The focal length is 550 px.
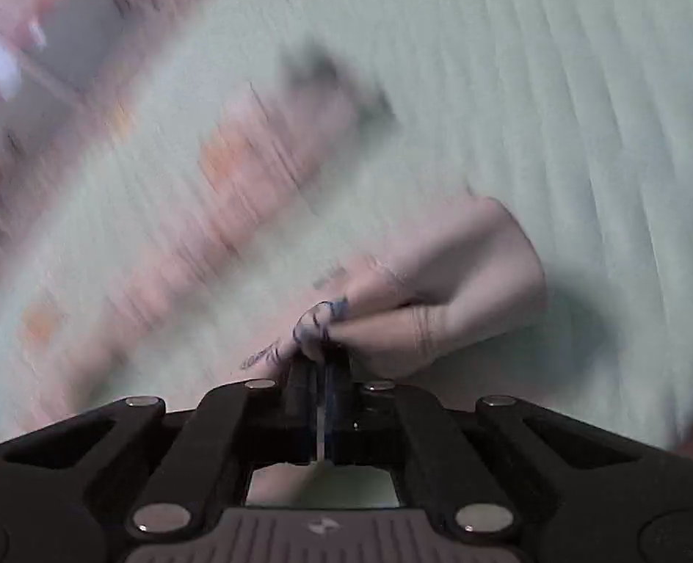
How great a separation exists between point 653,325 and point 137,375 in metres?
0.30

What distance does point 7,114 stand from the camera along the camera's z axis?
206.5cm

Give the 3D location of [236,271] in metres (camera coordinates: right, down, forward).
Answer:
(-0.062, -0.005, 0.306)

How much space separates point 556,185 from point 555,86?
51 millimetres

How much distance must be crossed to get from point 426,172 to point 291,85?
19.6 cm

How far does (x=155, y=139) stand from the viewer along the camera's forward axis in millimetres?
589

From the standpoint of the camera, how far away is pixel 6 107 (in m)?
2.04

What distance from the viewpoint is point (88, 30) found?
6.870 ft

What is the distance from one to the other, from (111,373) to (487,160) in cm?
29.4

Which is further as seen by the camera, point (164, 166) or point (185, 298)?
point (164, 166)

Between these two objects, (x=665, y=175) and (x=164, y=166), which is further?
(x=164, y=166)

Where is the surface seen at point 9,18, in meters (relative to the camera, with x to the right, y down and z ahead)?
(-1.495, -1.131, 1.890)

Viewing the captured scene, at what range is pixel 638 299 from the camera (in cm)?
14.2

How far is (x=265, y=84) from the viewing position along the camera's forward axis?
1.396 feet

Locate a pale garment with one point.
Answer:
[443,293]

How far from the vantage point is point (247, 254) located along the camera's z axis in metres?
0.31

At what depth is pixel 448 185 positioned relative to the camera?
220mm

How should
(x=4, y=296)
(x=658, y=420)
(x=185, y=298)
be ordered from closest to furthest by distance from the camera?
1. (x=658, y=420)
2. (x=185, y=298)
3. (x=4, y=296)
